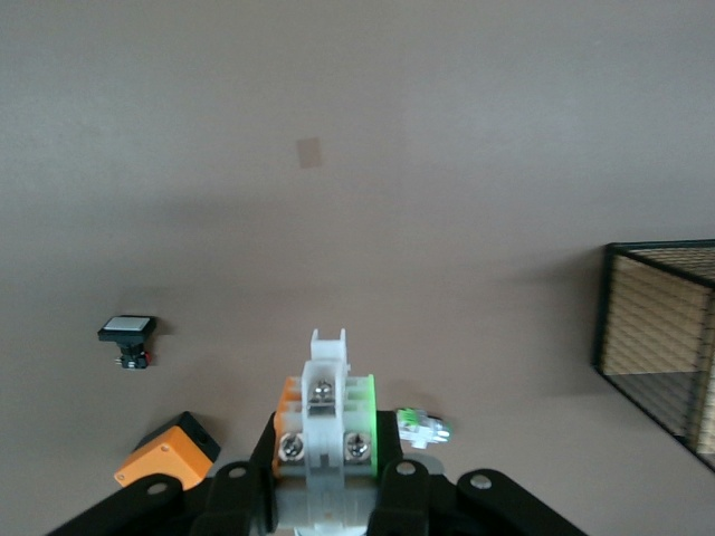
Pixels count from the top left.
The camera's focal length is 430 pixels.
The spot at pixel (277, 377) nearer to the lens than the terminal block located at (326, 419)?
no
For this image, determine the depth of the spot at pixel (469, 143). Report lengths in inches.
17.9 inches
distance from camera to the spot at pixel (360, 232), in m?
0.478 meters
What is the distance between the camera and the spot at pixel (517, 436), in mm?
552 millimeters
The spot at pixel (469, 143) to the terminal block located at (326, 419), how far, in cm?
39.6 centimeters
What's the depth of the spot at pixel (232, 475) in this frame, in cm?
11.5 centimeters
